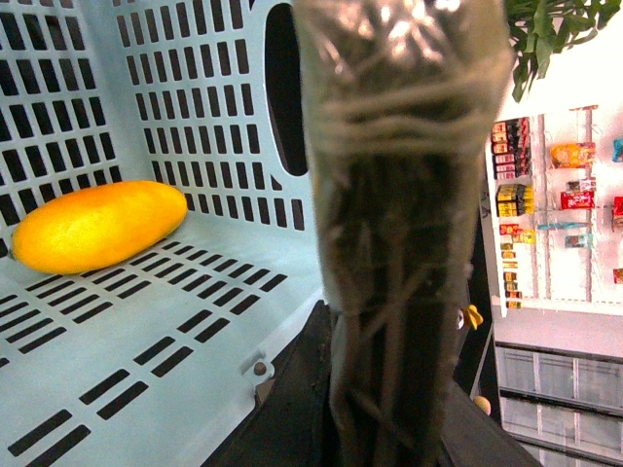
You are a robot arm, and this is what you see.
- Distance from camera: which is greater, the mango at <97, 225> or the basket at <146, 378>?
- the mango
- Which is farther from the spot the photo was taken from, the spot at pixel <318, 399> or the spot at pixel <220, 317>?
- the spot at pixel <220, 317>
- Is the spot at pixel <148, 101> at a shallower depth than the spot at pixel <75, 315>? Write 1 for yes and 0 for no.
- 0
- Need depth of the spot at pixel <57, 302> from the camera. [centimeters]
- around 24.9 centimeters
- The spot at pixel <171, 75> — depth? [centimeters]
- around 28.4 centimeters
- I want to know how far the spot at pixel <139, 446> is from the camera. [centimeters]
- around 15.1 centimeters
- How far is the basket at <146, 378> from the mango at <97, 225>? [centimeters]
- around 13.3 centimeters
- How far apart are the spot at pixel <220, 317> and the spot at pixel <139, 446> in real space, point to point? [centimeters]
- around 7.9 centimeters
